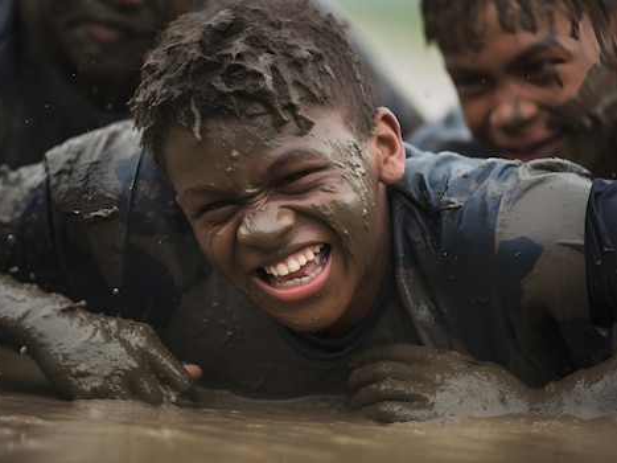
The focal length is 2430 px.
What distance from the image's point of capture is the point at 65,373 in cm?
589

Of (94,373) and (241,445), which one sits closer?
(241,445)

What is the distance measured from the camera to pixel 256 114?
563 centimetres

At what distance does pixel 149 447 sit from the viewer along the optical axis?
4099mm

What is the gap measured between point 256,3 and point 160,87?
0.47 metres

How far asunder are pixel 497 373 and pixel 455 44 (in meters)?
2.53

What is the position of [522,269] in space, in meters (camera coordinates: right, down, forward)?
(0.52, 0.09, 5.87)

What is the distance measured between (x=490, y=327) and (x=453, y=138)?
164 inches

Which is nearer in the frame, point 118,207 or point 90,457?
point 90,457

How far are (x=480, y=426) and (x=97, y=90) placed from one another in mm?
4171

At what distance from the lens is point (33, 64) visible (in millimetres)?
9084

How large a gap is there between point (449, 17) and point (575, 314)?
94.9 inches

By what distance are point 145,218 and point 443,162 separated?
2.69 feet

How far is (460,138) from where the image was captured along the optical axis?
10.1 m

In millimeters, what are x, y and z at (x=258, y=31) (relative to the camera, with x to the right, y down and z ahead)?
(-121, -483, 5872)

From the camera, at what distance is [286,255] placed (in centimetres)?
572

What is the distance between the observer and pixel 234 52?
5692 millimetres

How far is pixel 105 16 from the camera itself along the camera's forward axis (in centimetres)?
868

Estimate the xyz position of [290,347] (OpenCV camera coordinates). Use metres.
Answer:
(-0.05, 0.31, 6.51)

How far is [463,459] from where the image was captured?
411cm

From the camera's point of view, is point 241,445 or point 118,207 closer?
point 241,445
